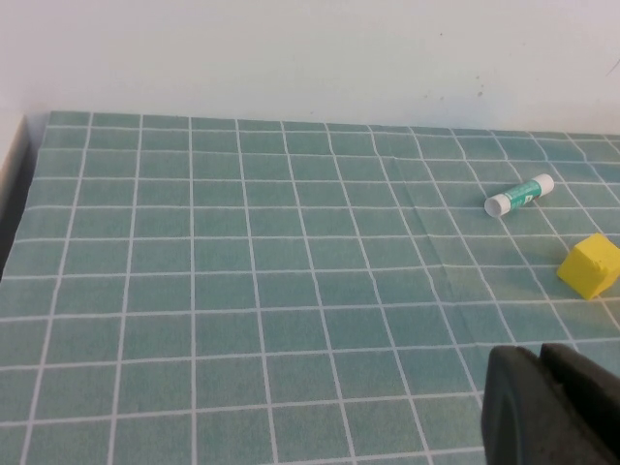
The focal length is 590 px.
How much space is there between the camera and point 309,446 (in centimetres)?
36.5

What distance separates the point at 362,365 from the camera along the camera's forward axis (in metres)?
0.41

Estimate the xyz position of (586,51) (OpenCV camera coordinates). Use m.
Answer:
(0.293, -0.202, 0.634)

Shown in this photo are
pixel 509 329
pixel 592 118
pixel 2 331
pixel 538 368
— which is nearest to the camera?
pixel 538 368

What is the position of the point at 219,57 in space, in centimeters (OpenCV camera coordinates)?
(-9.1, -18.0, 58.1)

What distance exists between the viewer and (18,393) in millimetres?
364

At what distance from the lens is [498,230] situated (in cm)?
54.9

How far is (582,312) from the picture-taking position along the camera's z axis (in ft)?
1.58

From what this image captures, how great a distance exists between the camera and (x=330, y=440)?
36.9 cm

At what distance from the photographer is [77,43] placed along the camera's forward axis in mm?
553

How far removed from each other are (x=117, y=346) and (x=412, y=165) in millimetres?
350

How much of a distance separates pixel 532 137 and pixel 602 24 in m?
0.14

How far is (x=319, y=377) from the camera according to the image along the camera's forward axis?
40.2cm

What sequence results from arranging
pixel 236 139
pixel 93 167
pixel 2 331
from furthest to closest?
pixel 236 139
pixel 93 167
pixel 2 331

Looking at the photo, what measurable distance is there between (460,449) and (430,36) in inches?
15.91

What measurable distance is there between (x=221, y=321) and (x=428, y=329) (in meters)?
0.16

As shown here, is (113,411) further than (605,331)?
No

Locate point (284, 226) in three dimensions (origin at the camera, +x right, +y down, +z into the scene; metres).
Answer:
(-0.025, -0.012, 0.513)

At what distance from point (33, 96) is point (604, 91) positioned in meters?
0.61

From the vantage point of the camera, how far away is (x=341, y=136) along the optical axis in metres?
0.63

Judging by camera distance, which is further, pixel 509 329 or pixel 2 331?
pixel 509 329

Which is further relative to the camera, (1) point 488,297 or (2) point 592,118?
(2) point 592,118

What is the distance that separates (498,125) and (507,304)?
11.24 inches
